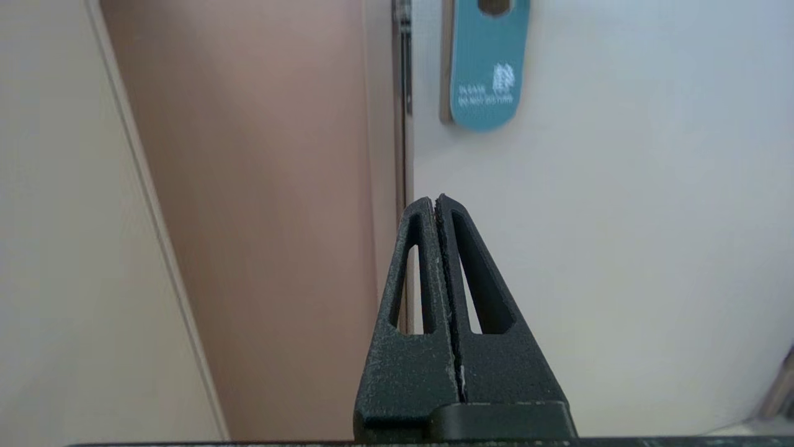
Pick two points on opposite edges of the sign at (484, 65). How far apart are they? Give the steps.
Physical size ≈ 9.2 cm
Edges: (440, 64), (523, 66)
Apparent size = √((523 - 440)² + (66 - 64)²) = 83 px
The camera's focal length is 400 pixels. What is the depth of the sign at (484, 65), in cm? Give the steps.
Distance = focal length × physical size / apparent size = 400 × 9.2 / 83 = 44.3 cm
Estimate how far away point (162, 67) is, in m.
0.455
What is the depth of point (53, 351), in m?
0.246
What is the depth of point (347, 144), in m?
0.535
